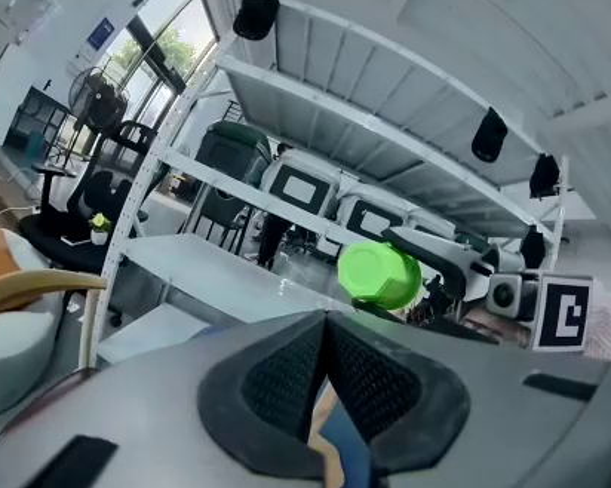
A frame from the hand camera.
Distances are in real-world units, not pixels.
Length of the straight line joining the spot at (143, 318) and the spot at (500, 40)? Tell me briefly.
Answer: Looks like 301.2 cm.
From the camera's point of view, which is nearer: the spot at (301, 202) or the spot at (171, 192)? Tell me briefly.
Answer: Should be the spot at (301, 202).
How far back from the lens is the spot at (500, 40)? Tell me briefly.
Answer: 88.7 cm, roughly.
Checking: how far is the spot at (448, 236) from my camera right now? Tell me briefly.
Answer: Close to 95.0 cm.
